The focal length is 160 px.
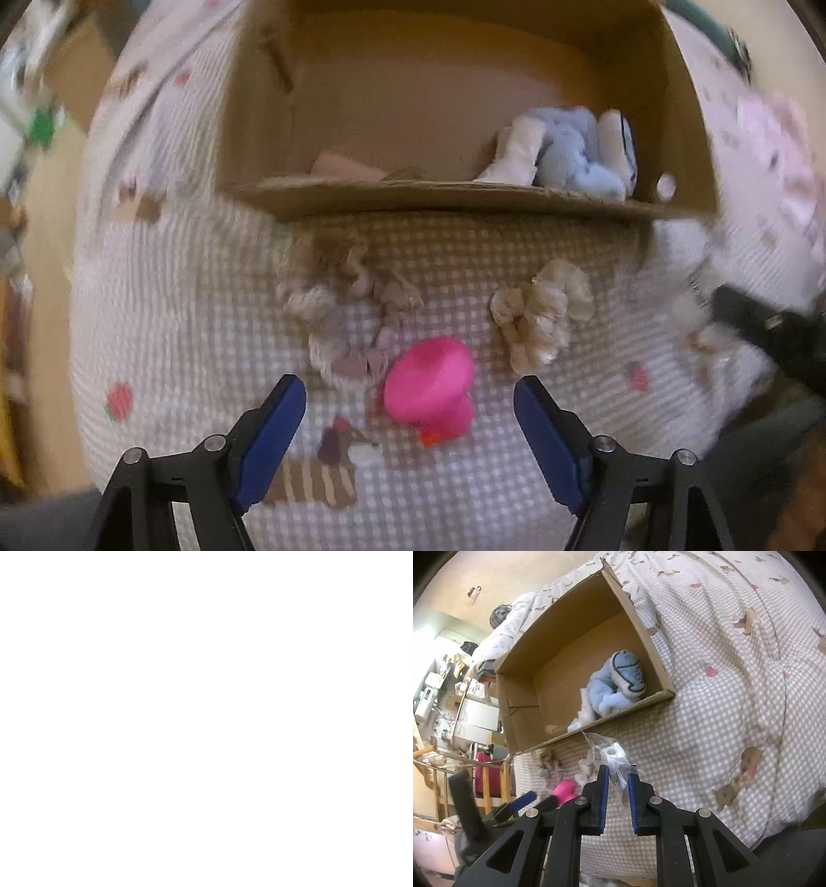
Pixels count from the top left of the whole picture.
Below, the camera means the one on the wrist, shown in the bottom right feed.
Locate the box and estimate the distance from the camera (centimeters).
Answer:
(639, 629), 12.4 centimeters

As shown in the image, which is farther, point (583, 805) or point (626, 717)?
point (626, 717)

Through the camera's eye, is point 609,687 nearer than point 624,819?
No

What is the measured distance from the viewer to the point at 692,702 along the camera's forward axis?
0.162m

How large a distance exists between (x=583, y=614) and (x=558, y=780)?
29.2 centimetres

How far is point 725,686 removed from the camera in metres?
0.145

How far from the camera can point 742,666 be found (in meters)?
0.130

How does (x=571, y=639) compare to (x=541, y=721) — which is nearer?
(x=571, y=639)

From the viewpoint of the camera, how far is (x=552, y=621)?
0.633ft

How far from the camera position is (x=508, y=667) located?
0.253 meters

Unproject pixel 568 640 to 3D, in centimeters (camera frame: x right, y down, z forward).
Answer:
(-9.7, -17.3, 26.1)

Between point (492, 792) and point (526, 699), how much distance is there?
165.2 centimetres

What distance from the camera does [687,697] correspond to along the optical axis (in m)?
0.168

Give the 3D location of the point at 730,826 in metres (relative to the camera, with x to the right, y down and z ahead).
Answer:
(0.119, 0.102, 0.113)

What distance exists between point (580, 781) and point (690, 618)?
1.017 ft

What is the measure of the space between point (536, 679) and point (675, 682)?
315 millimetres

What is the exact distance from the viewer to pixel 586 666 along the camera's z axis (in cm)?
26.6

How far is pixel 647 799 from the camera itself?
79mm

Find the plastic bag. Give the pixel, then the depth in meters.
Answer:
(612, 758), 0.129 meters
